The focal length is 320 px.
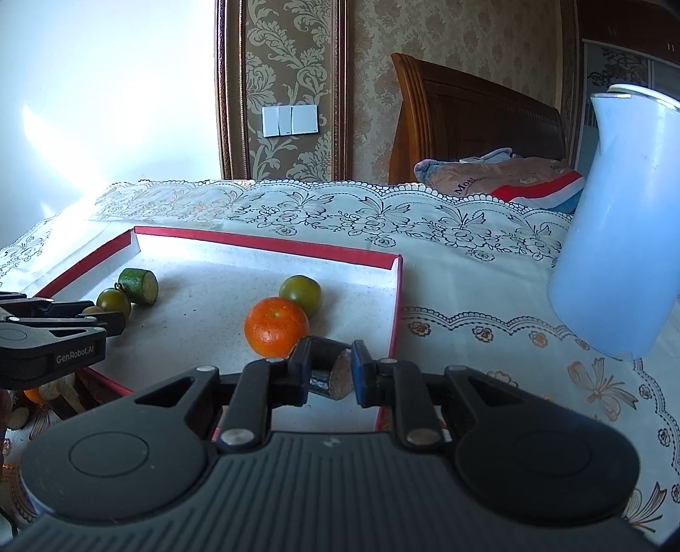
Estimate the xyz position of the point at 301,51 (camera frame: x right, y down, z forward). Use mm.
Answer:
(-86, -631, 758)

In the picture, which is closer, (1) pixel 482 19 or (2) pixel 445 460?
(2) pixel 445 460

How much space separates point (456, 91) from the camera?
1074mm

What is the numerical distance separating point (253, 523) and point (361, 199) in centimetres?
47.7

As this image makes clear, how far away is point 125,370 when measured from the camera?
190 millimetres

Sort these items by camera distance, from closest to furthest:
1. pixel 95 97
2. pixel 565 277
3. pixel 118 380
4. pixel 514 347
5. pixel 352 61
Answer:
pixel 118 380
pixel 514 347
pixel 565 277
pixel 95 97
pixel 352 61

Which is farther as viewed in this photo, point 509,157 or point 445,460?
point 509,157

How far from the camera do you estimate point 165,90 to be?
2.189 ft

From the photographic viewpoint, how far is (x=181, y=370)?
196 millimetres

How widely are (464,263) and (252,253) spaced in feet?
0.732

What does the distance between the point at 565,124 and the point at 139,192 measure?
2.863m

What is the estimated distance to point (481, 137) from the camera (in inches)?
47.51

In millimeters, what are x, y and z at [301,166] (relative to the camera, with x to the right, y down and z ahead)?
(-91, -317, 937)

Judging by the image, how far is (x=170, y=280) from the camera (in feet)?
0.954

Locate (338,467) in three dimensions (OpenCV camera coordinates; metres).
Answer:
(0.001, 0.035, 0.048)

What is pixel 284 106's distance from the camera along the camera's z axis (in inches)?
32.01

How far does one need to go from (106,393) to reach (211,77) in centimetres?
80.8

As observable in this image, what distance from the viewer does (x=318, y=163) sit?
961 mm

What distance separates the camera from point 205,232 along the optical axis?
313mm

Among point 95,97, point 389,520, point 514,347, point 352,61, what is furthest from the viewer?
point 352,61

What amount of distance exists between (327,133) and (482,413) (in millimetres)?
983

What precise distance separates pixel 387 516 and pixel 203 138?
35.84 inches

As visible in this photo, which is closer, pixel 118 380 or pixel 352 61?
pixel 118 380
